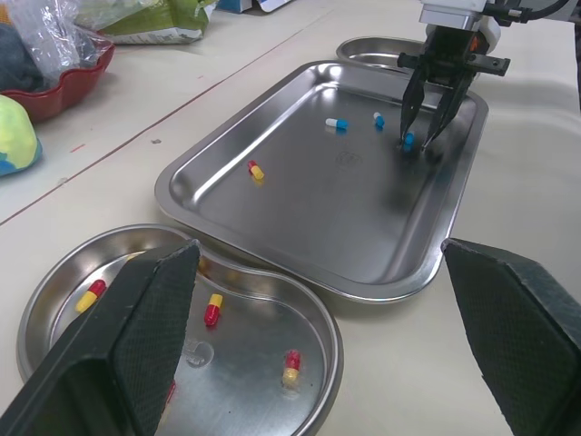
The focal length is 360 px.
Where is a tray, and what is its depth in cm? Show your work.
Location: (346, 213)
Opposite edges: (213, 132), (456, 210)
Size in the image = sqrt((456 - 213)**2 + (210 - 132)**2) = 255 px
Real size ~ 20.8 cm
Depth = focal length * real size / size in the image = 360 * 20.8 / 255 = 29.4 cm
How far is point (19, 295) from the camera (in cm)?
21.6
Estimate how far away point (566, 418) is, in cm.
6.0
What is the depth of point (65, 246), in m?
0.245
